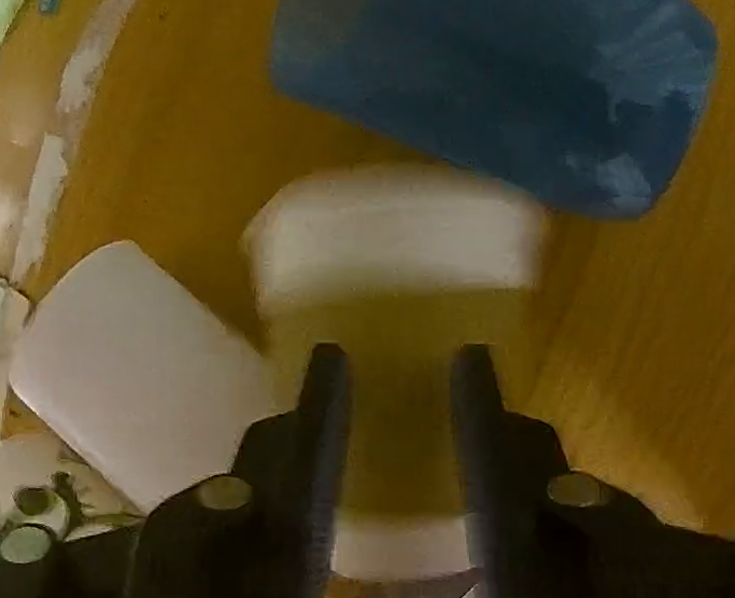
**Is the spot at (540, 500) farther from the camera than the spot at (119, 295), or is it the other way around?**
the spot at (119, 295)

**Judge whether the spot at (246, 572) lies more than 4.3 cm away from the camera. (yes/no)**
yes

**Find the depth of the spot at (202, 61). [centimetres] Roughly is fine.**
around 21 cm

